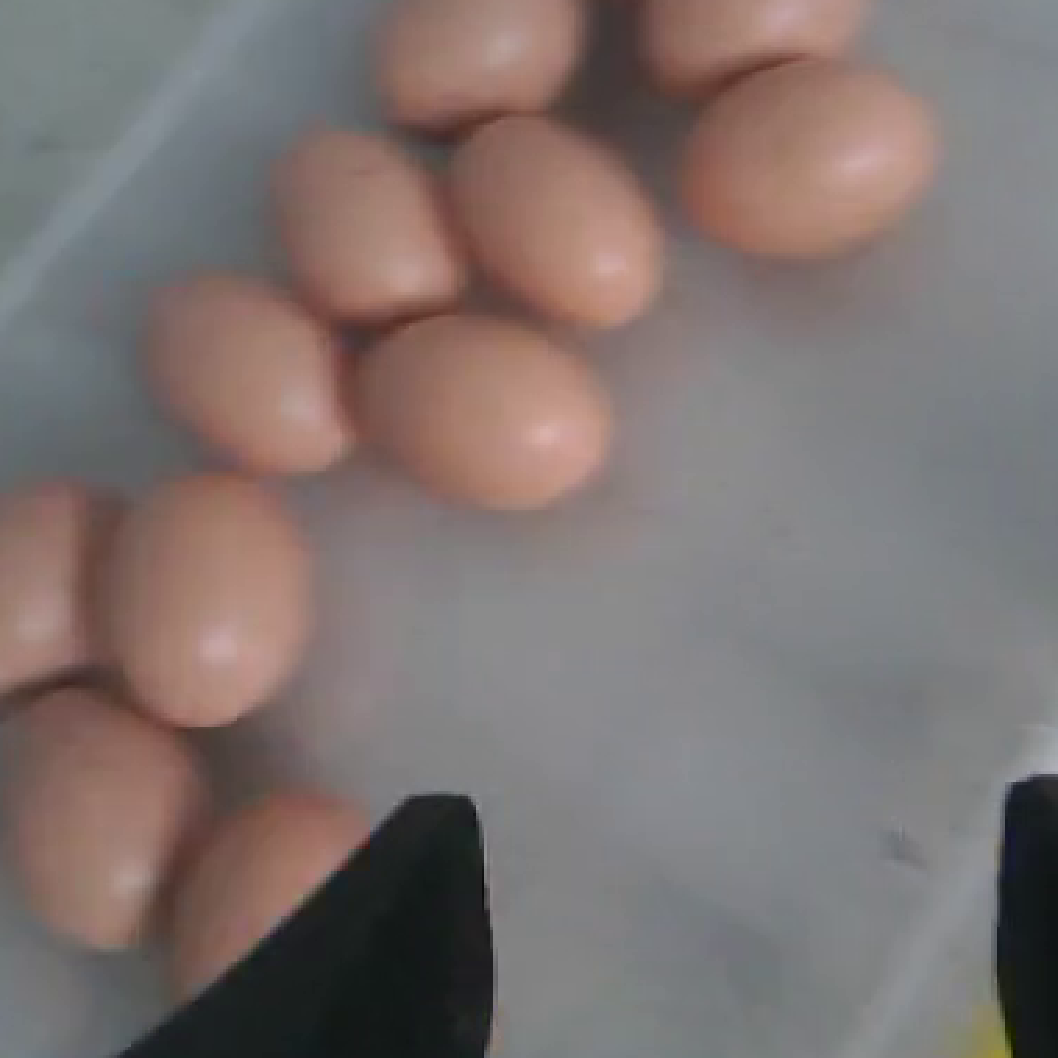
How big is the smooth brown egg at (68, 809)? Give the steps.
Actual size ≈ 4.0 cm
Opposite edges: (6, 778), (177, 865)
Size in the image = √((177 − 6)² + (865 − 778)²) = 192 px
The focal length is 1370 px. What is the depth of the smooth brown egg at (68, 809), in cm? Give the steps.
Depth = focal length × actual size ÷ size in the image = 1370 × 4.0 ÷ 192 = 28.5 cm
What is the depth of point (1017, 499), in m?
0.303
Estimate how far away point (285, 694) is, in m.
0.316
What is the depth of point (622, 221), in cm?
30.1
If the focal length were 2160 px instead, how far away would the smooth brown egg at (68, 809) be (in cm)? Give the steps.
Depth = focal length × actual size ÷ size in the image = 2160 × 4.0 ÷ 192 = 45.0 cm
